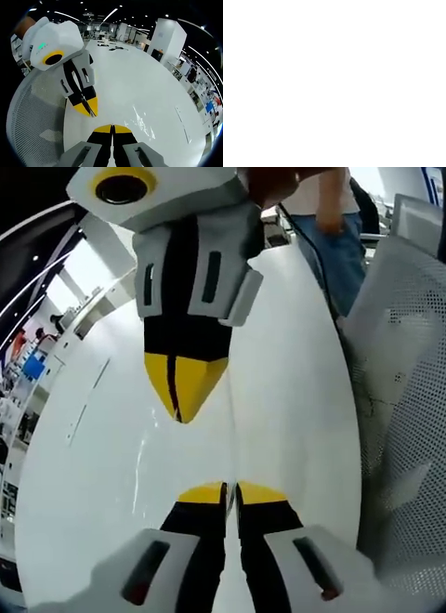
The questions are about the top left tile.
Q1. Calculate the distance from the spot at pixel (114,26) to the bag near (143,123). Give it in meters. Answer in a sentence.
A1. Going straight from the spot at pixel (114,26) to the bag near (143,123) covers 6.50 m.

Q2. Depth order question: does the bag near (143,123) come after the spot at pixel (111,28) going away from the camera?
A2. no

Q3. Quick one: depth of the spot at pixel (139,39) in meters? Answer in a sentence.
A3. The range from the camera to the spot at pixel (139,39) is 4.70 m.

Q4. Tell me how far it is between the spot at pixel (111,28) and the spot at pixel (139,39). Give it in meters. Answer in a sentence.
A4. Measured point to point, the spot at pixel (111,28) and the spot at pixel (139,39) are 2.45 m apart.

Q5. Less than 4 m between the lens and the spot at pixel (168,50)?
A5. yes

